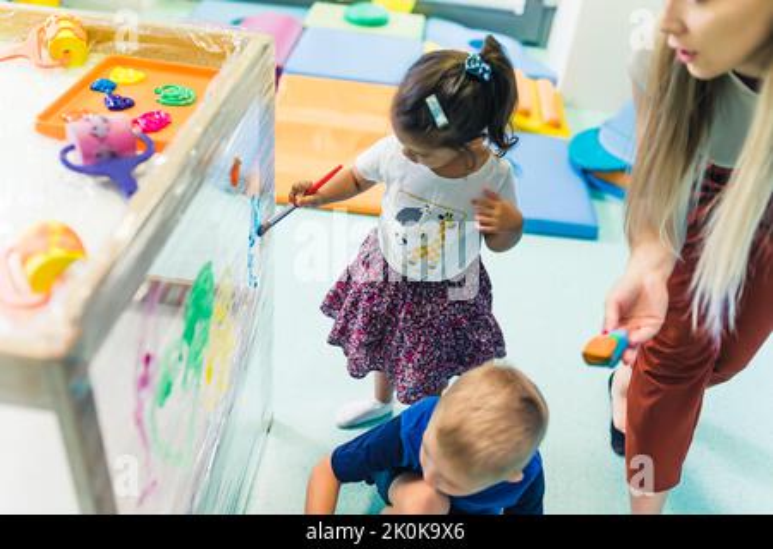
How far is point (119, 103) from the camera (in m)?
0.854
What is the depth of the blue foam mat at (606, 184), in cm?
186.6
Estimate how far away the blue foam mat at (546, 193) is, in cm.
176.2
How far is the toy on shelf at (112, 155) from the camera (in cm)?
72.5
